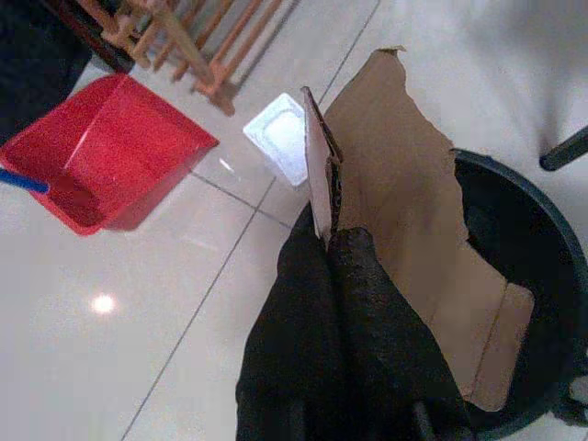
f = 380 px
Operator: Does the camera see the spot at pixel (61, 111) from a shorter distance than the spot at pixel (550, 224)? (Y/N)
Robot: N
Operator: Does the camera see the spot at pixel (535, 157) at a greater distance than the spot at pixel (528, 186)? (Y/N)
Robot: Y
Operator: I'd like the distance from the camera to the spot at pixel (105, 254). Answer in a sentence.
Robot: The spot at pixel (105, 254) sits 63.0 cm from the camera.
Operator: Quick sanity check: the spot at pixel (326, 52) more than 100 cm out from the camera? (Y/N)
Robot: N
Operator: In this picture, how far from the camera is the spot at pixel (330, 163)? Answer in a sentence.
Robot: The depth of the spot at pixel (330, 163) is 8.5 cm.
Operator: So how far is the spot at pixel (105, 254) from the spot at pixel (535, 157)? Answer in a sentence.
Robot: The estimated distance from the spot at pixel (535, 157) to the spot at pixel (105, 254) is 68.3 cm.
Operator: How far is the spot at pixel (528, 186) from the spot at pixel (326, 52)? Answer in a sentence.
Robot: The Euclidean distance from the spot at pixel (528, 186) to the spot at pixel (326, 52) measures 41.2 cm.
